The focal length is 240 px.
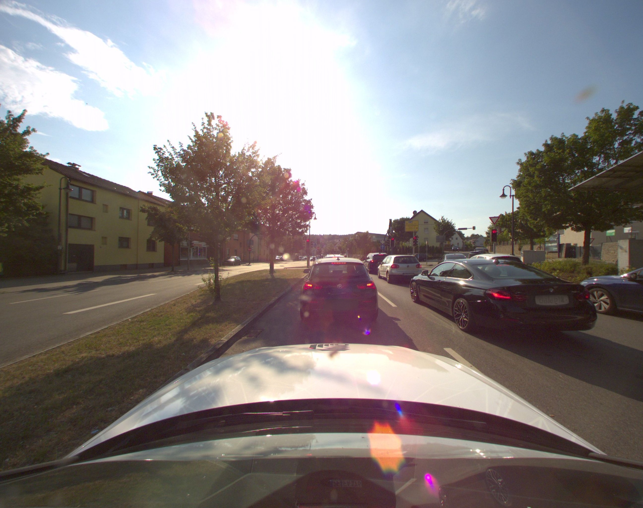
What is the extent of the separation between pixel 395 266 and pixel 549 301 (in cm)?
824

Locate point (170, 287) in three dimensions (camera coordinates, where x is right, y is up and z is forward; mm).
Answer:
(-7529, -1675, 11639)

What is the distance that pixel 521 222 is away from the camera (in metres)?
23.7

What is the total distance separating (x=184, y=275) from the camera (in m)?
19.5

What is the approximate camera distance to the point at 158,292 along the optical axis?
10.0 m

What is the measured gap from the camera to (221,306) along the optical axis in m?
6.44

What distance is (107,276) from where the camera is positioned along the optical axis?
58.0 feet

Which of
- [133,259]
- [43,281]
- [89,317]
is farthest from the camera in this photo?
[133,259]

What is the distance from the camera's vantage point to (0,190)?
37.4ft

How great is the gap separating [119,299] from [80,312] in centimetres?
211

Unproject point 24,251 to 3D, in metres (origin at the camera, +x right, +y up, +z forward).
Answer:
(-19.69, 0.05, 15.70)

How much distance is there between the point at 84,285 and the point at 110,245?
10300mm

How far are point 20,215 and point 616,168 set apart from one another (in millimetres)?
26062

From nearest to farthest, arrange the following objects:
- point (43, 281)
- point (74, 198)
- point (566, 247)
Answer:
point (43, 281) < point (74, 198) < point (566, 247)

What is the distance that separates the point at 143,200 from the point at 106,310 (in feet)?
74.5

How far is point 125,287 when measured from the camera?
11859 mm

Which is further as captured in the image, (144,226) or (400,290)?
(144,226)

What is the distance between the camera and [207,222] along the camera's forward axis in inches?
259

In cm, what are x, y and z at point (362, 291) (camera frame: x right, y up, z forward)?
(76, -80, 500)

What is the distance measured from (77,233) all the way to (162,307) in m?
19.0

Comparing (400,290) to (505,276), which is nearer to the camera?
(505,276)

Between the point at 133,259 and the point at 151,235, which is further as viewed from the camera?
the point at 133,259

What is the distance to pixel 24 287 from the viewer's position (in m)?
12.2
